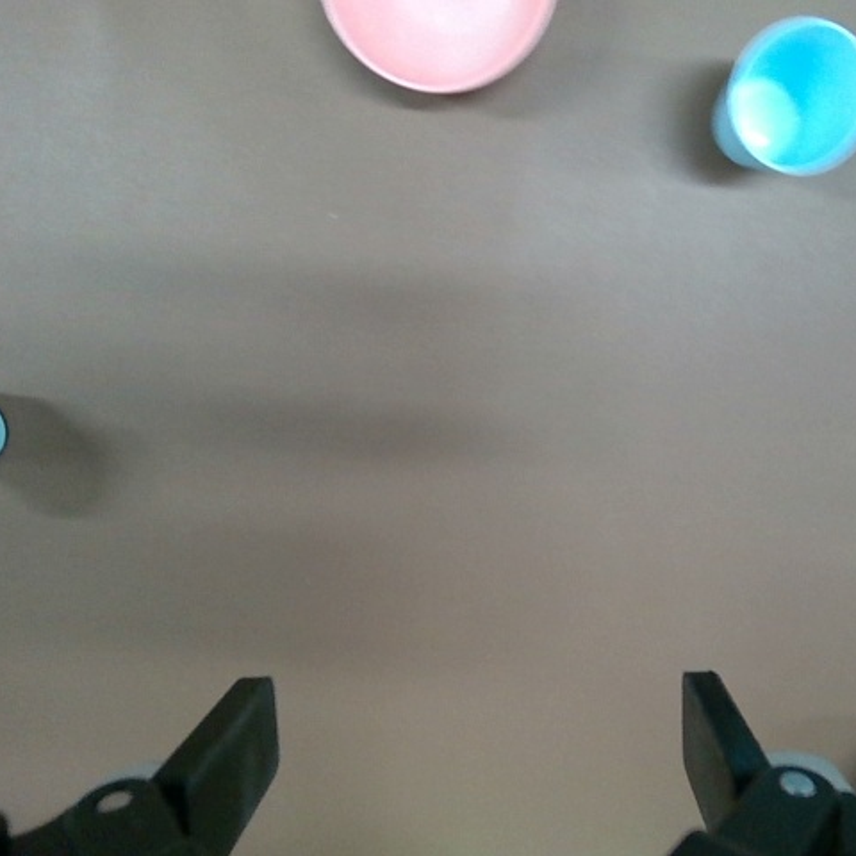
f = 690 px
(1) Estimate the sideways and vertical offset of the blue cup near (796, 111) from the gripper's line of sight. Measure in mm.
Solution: 179 mm to the right, 226 mm up
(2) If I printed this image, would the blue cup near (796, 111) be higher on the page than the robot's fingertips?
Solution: yes
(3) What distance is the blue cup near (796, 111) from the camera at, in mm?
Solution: 423 mm
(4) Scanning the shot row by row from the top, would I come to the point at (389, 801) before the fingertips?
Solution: no
